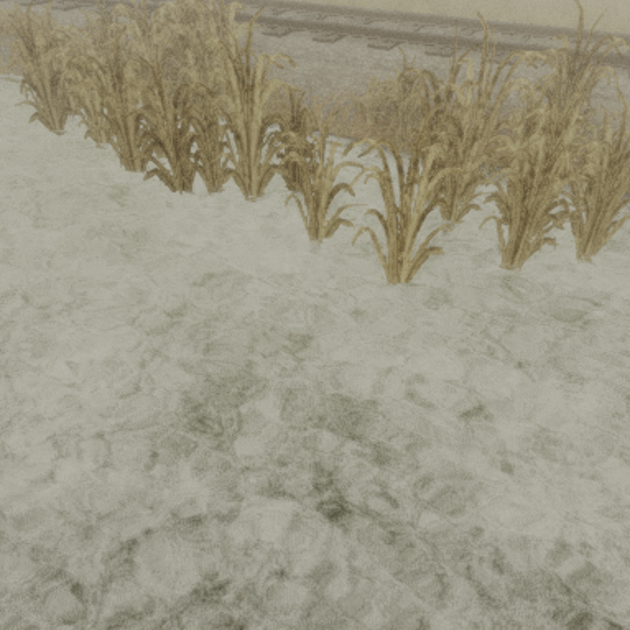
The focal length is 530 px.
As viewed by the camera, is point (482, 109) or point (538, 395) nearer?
point (538, 395)

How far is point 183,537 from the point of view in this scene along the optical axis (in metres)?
3.12

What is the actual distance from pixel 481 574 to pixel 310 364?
6.40ft

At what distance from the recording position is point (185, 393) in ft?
13.2

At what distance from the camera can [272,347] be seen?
444 centimetres

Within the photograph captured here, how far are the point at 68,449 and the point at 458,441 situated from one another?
2697mm

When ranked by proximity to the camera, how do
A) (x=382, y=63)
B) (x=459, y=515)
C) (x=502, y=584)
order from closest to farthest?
(x=502, y=584), (x=459, y=515), (x=382, y=63)

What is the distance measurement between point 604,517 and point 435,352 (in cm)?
168

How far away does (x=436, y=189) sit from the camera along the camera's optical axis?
5.63 metres

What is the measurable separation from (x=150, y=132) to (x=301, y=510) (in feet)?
14.4

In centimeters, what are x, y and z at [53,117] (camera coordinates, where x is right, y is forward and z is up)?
(-376, 755, 283)

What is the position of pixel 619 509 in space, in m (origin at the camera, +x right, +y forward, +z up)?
(1.92, 3.32, -1.22)

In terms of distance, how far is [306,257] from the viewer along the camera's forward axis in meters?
5.56

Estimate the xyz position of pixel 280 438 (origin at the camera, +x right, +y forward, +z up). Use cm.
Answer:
(-24, 370, -87)

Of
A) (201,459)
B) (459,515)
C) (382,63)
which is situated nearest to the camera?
(459,515)

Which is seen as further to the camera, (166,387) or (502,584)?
(166,387)

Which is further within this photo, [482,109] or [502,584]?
[482,109]

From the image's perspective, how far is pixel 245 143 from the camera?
5742 millimetres

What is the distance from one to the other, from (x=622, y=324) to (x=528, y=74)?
476cm

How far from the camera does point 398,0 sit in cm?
1257

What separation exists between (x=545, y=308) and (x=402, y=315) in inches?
53.2

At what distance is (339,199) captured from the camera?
6565 mm

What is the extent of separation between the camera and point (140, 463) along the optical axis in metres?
3.52
